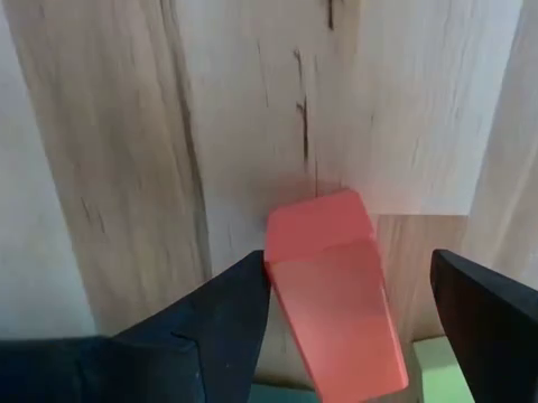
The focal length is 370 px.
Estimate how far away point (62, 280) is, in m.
0.126
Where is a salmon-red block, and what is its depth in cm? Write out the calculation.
Location: (331, 297)
Endpoints: (286, 314), (384, 286)
Size in pixels = √((384 − 286)² + (314 − 286)²) = 102 px
Real size ≈ 2.8 cm
Distance = focal length × real size / size in pixels = 370 × 2.8 / 102 = 10.2 cm
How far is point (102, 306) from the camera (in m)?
0.133
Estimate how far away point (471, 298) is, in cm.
8.2
